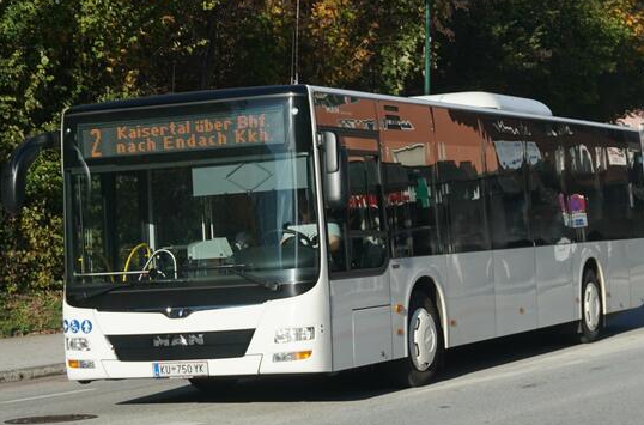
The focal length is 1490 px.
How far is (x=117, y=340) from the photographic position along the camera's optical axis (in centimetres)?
1338

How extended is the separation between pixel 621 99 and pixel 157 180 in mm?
45343

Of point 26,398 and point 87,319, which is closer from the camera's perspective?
point 87,319

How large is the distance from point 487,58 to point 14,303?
74.2ft

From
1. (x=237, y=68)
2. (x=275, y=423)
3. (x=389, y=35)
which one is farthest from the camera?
(x=389, y=35)

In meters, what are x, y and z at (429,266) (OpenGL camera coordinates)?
(1.09, -0.55, -15.05)

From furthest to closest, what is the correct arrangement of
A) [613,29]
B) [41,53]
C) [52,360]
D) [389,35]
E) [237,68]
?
[613,29] > [389,35] > [237,68] > [41,53] > [52,360]

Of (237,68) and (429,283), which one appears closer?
(429,283)

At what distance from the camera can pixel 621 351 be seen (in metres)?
18.2

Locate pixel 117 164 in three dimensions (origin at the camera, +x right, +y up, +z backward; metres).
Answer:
(-1.86, 0.44, -13.55)

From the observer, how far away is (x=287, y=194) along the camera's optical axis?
12.9 meters

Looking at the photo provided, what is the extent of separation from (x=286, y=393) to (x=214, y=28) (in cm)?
1590

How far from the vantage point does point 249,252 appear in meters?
13.0

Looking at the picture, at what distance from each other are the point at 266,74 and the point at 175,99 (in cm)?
1861

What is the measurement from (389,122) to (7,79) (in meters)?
12.1

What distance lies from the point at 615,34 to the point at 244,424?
1488 inches

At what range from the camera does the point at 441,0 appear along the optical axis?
38.4 metres

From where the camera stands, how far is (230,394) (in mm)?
14985

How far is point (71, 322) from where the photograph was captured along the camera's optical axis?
13602mm

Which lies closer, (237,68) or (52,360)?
(52,360)

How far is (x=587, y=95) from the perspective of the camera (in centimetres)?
5045

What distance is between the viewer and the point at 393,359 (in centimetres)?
1424

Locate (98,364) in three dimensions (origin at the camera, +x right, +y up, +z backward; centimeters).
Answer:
(-201, -137, -1340)
